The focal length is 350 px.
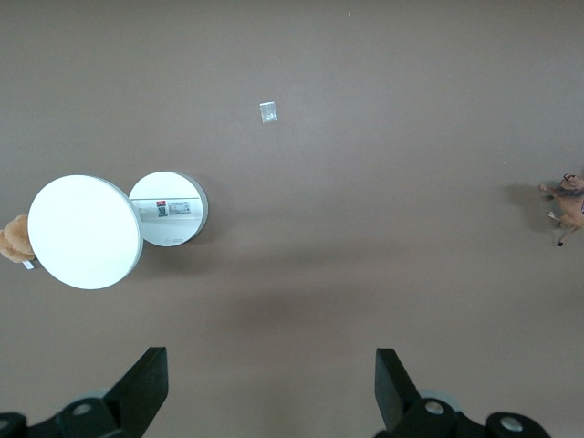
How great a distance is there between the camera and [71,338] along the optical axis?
612 millimetres

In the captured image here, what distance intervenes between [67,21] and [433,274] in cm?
71.1

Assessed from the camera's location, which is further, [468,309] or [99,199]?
[468,309]

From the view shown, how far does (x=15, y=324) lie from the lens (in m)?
0.608

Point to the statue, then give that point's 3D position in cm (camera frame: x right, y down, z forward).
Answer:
(570, 203), at (42.9, -3.0, 54.5)

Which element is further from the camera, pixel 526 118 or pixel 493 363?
pixel 493 363

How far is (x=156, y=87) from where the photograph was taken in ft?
1.821

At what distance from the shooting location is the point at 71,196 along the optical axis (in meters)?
0.345

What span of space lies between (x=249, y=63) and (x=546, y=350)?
708mm

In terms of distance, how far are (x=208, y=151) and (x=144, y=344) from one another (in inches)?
13.93

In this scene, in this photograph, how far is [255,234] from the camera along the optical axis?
1.934ft

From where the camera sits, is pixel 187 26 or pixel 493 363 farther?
pixel 493 363

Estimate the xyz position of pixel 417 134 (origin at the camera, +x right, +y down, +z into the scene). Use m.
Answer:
(0.198, -0.143, 0.569)

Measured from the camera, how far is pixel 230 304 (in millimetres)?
606

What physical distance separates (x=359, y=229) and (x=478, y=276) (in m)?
0.224

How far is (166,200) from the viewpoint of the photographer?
0.554 metres

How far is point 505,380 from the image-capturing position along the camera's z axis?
0.630m

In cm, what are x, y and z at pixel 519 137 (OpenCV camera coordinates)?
(36.6, -14.0, 57.1)
